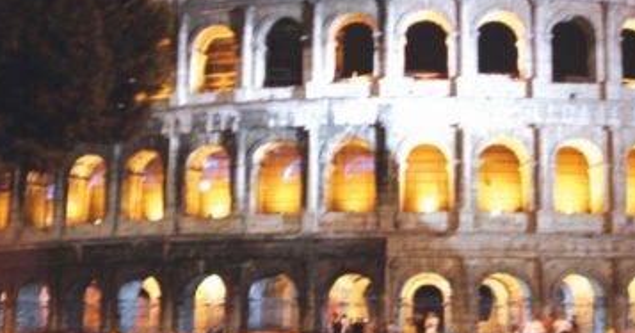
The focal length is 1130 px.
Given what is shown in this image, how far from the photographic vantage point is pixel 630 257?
27.6m

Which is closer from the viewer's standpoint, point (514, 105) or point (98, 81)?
point (98, 81)

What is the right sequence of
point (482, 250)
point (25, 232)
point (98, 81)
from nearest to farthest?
point (98, 81) < point (482, 250) < point (25, 232)

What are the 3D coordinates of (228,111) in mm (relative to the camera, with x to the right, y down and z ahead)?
(-2273, -1420, 29331)

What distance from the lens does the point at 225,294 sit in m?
29.4

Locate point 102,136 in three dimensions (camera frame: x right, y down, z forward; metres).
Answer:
(-4.19, -0.60, 22.51)

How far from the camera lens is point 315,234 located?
91.3 ft

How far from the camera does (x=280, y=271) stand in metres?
28.1

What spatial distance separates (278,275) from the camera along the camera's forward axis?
28.8 metres

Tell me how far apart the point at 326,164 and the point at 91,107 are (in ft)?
28.1

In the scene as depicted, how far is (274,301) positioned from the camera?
2910cm

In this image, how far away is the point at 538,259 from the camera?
27.3 meters

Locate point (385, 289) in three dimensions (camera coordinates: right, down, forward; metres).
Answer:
(1.62, 2.93, 27.08)

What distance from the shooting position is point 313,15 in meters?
29.3

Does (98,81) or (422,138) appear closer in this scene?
(98,81)

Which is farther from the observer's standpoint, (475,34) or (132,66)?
(475,34)

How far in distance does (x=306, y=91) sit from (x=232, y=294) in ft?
17.8

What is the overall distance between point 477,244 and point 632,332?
13.8ft

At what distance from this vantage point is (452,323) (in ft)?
88.9

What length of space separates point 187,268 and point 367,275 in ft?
15.5

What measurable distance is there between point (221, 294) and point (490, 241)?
310 inches

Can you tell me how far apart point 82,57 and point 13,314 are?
13.6m

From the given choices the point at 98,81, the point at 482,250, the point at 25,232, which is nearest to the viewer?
the point at 98,81
